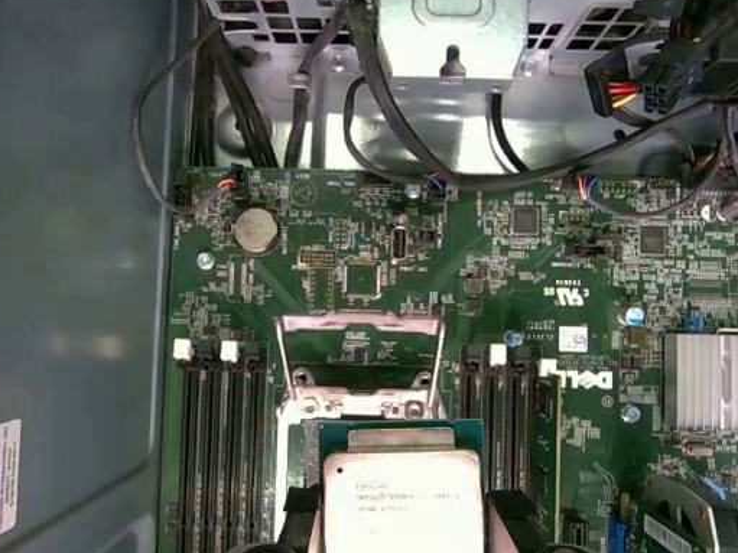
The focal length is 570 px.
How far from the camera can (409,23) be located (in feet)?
0.61

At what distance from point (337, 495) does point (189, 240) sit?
158 mm

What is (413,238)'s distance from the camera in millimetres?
262

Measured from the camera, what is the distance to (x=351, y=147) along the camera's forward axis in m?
0.21

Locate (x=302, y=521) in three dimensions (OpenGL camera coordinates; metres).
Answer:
(-0.015, -0.056, -0.130)

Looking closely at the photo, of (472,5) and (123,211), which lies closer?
(472,5)

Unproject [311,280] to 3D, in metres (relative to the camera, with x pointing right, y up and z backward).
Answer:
(-0.026, -0.002, -0.262)

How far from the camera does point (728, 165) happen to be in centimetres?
25.6

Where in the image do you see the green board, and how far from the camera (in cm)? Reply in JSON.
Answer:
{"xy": [384, 244], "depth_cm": 26.3}

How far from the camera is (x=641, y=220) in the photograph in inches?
10.25

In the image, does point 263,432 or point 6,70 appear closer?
point 6,70

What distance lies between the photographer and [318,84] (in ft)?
0.93

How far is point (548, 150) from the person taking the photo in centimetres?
27.7

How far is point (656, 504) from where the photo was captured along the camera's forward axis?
21.9 centimetres

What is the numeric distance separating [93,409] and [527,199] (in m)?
0.20

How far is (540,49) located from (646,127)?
64 millimetres

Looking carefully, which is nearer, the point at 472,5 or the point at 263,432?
the point at 472,5

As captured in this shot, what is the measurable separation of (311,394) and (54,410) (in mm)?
105

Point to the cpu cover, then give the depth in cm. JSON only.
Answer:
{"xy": [354, 405], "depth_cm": 25.0}
